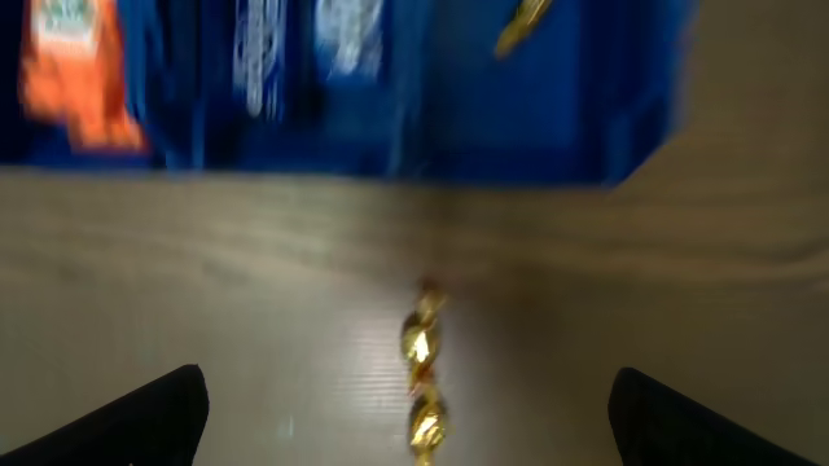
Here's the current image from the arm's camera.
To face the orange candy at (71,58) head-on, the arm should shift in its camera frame up.
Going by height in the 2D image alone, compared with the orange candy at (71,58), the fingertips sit lower.
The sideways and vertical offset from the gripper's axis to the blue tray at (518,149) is 0.056 meters right and 0.005 meters up.
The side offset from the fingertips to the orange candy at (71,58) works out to 0.153 meters left.
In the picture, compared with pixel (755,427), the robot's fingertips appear higher.
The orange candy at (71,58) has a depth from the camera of 0.186 meters.
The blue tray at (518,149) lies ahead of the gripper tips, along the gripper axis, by 0.158 meters.
